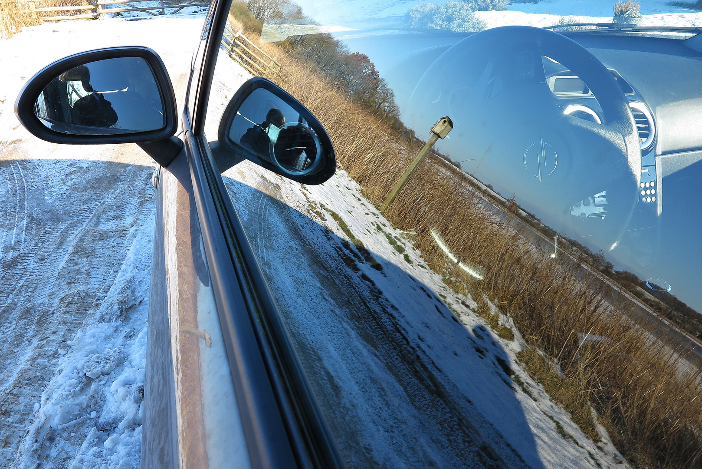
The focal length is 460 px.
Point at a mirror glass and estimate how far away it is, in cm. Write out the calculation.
Location: (103, 99)
Endpoints: (34, 105), (159, 94)
Size in the image = √((159 − 34)² + (105 − 94)²) = 125 px
True size ≈ 17.9 cm
Distance = focal length × true size / size in the image = 460 × 17.9 / 125 = 65.9 cm
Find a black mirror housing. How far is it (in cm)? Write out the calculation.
Location: (107, 132)
Endpoints: (14, 103), (175, 96)
Size in the image = √((175 − 14)² + (103 − 96)²) = 161 px
True size ≈ 22.5 cm
Distance = focal length × true size / size in the image = 460 × 22.5 / 161 = 64.3 cm
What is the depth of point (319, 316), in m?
0.362
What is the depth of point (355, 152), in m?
0.481
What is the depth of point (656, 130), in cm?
32.1
